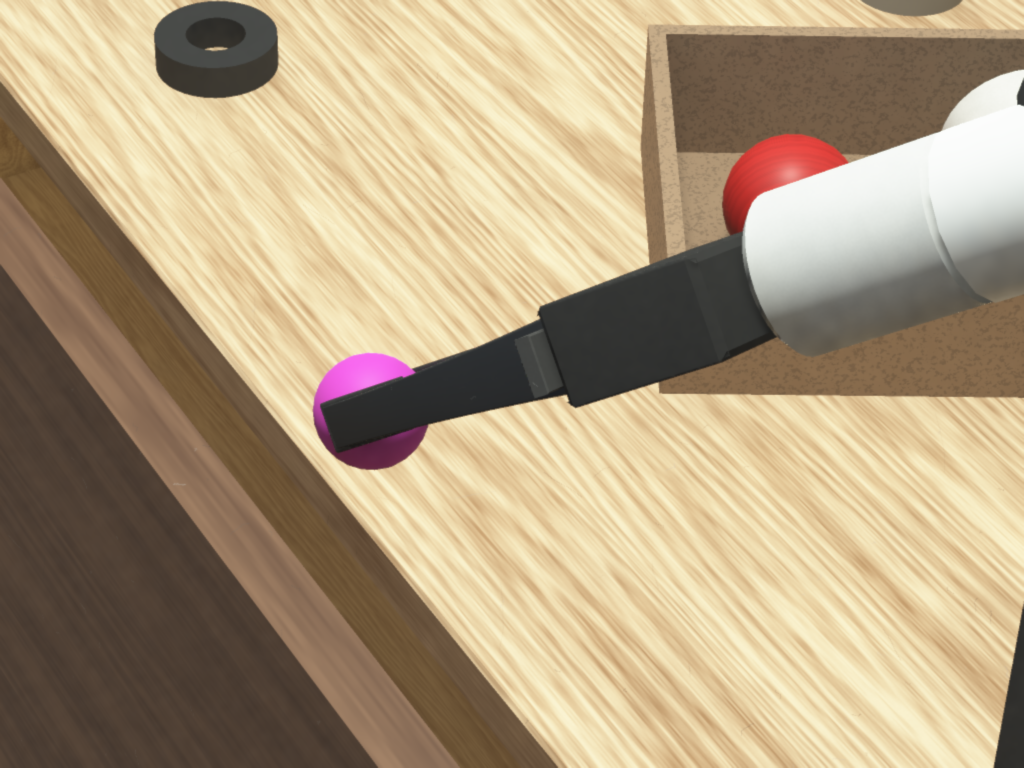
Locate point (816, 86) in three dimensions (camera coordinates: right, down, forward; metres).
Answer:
(0.154, -0.151, 1.501)

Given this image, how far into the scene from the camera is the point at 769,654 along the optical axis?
124.8 cm

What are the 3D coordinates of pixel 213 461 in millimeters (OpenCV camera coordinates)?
(-94, 24, 932)

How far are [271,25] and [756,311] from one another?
2.409ft

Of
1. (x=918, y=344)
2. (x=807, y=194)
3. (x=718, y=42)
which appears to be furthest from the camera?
(x=718, y=42)

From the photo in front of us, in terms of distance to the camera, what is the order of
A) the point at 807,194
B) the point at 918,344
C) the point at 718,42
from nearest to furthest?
the point at 807,194
the point at 918,344
the point at 718,42

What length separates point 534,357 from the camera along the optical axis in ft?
2.948

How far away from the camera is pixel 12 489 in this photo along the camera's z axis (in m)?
1.089

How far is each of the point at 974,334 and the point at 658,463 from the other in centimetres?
15.8

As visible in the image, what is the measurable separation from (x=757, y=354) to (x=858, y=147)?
20.4cm

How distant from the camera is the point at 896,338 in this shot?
53.55 inches

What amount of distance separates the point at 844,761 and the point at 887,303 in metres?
0.371

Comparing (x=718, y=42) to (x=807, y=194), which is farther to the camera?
(x=718, y=42)

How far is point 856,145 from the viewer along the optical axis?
1525mm

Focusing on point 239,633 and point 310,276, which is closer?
point 239,633

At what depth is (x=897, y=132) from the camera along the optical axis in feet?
4.986

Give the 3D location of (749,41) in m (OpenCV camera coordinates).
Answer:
(0.119, -0.172, 1.484)

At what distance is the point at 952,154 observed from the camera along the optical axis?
85.9 centimetres

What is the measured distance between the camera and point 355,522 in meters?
1.313

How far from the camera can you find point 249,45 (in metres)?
1.565

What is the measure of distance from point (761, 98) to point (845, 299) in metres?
0.638

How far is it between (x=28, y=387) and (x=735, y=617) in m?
0.369
